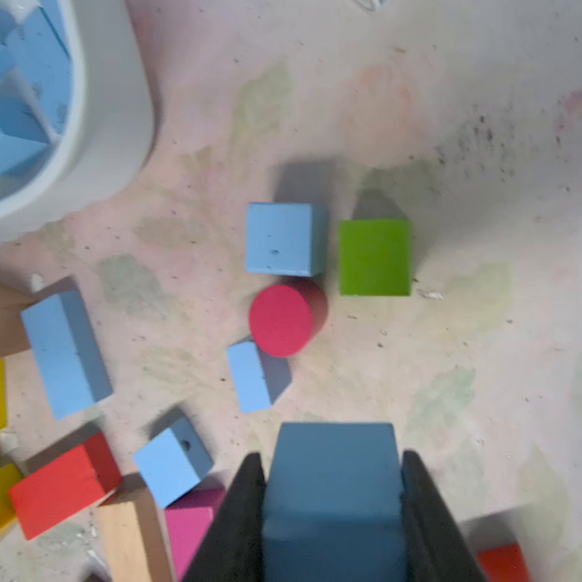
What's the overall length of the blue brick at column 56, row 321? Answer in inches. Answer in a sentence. Tip to tip, the blue brick at column 56, row 321 measures about 2.4 inches.
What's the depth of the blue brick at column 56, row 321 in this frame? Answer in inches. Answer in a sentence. The camera sees the blue brick at column 56, row 321 at a depth of 9.0 inches.
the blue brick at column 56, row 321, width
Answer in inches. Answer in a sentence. The physical width of the blue brick at column 56, row 321 comes out to 1.3 inches.
